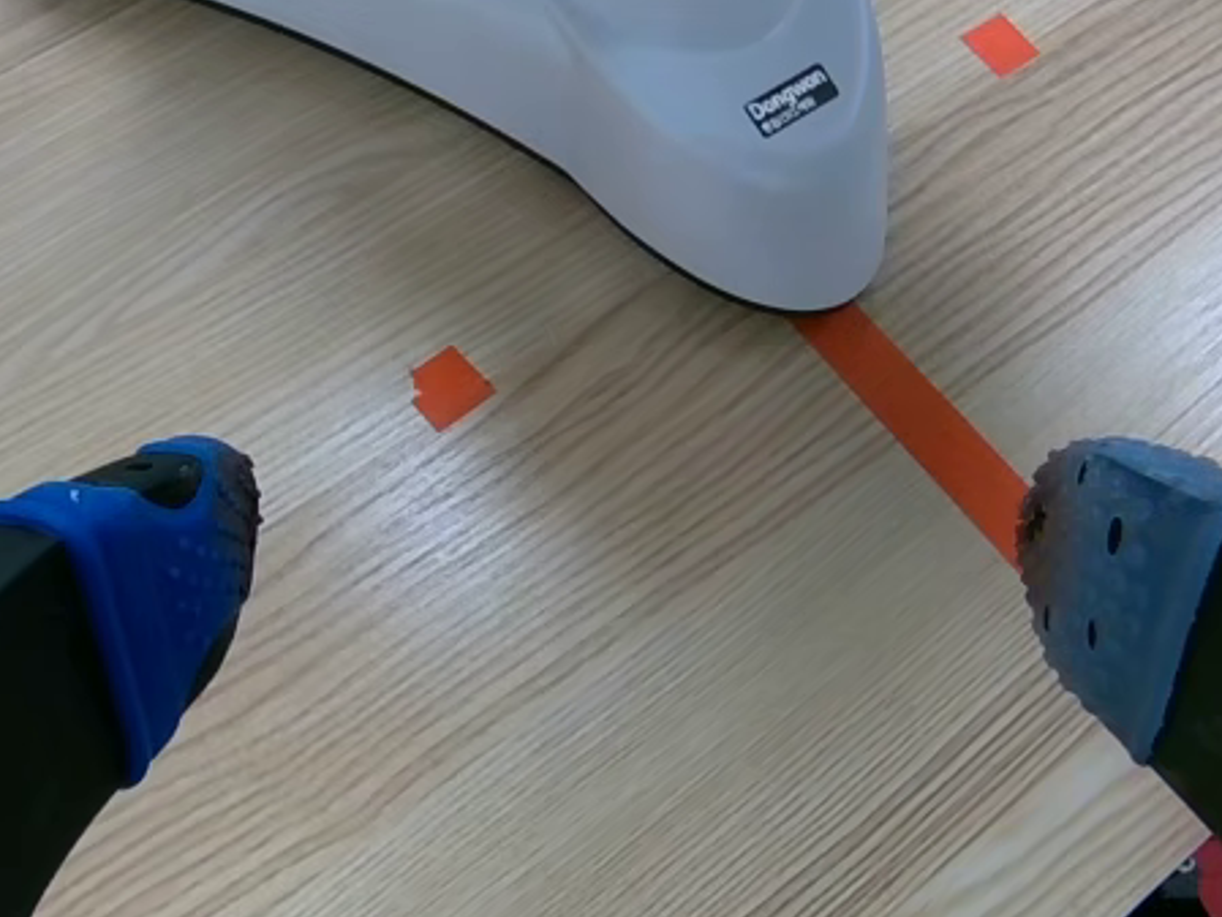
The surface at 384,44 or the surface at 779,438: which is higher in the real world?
the surface at 384,44
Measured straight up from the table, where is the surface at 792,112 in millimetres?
approximately 55 mm
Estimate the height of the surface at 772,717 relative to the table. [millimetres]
approximately 0 mm
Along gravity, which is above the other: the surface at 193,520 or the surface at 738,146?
the surface at 193,520
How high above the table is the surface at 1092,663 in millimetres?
approximately 162 mm
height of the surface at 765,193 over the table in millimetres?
approximately 47 mm
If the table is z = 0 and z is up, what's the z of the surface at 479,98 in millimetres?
approximately 32 mm
